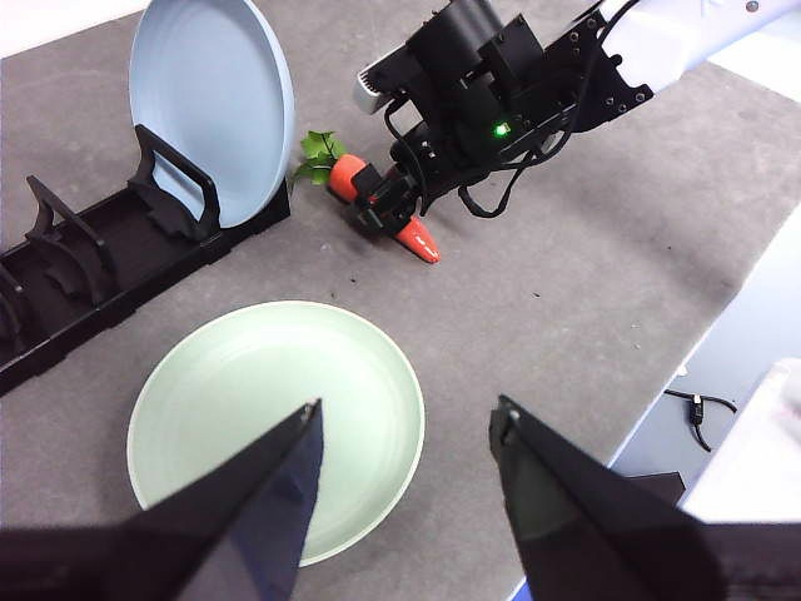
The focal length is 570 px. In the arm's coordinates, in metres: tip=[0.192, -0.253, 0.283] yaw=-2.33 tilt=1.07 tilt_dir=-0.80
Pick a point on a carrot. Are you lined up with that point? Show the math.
Carrot: pixel (419, 239)
Going straight down, the gripper lands: below the picture
Error right in the picture ~ 0.028 m
Error up in the picture ~ 0.322 m
Picture right, in the arm's axes = (cos(yaw), sin(yaw)) = (cos(-2.33), sin(-2.33)) = (-0.688, -0.725)
Picture up, in the arm's axes = (-sin(yaw), cos(yaw)) = (0.725, -0.688)
Move = error right * picture right + error up * picture up = 0.028 * (-0.688, -0.725) + 0.322 * (0.725, -0.688) = (0.214, -0.242) m
Goal = tip + move = (0.192, -0.253) + (0.214, -0.242) = (0.406, -0.495) m
Distance to move = sqrt(0.214**2 + (-0.242)**2) = 0.323 m
Lined up (within 0.02 m)? 0.323 >= 0.02, so no
